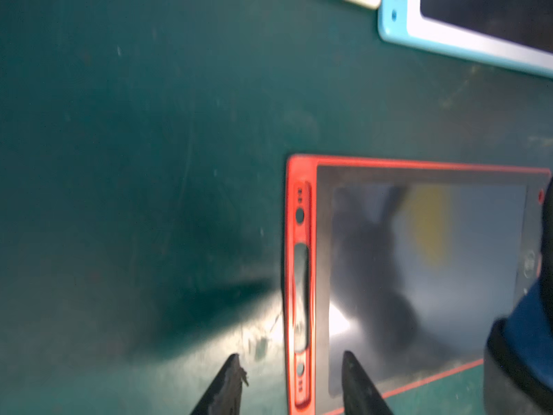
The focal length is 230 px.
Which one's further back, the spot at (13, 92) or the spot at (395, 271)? spot at (395, 271)
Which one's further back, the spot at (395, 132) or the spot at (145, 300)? spot at (395, 132)
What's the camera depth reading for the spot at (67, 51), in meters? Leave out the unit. 0.093
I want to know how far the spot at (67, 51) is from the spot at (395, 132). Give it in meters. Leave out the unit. 0.150
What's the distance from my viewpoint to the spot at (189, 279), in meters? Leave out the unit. 0.109
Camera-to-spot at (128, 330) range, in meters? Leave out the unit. 0.104
